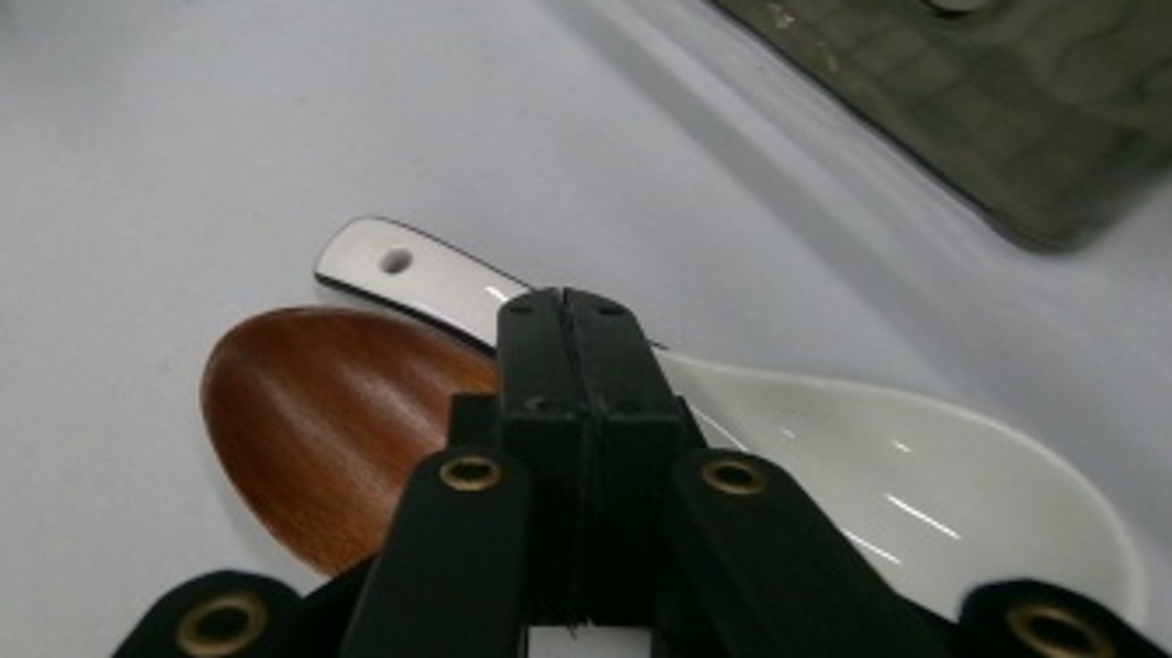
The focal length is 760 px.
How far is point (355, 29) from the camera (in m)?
0.186
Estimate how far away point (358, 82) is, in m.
0.178
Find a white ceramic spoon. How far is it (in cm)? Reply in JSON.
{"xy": [963, 509], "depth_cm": 11.0}
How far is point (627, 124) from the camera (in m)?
0.164
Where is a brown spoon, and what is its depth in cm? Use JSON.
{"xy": [330, 386], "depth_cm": 10.8}
